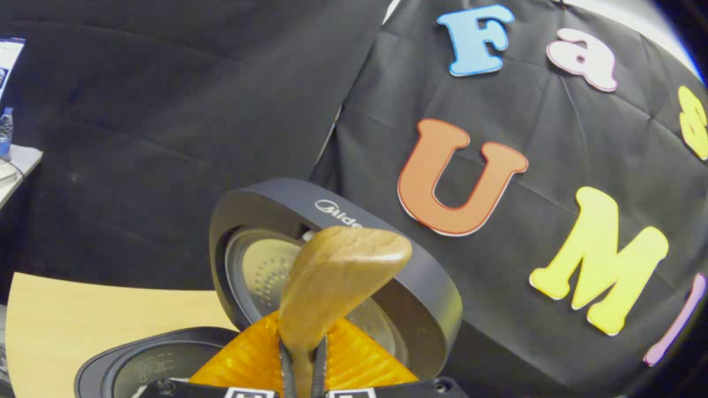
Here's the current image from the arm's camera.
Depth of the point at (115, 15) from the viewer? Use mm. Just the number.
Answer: 457
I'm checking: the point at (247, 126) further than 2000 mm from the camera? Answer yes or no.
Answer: No
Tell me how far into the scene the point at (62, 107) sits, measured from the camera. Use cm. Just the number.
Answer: 48.5
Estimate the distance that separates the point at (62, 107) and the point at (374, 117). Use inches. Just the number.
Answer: 41.2
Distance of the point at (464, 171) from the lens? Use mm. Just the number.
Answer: 743
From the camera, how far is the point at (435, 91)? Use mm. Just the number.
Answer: 833
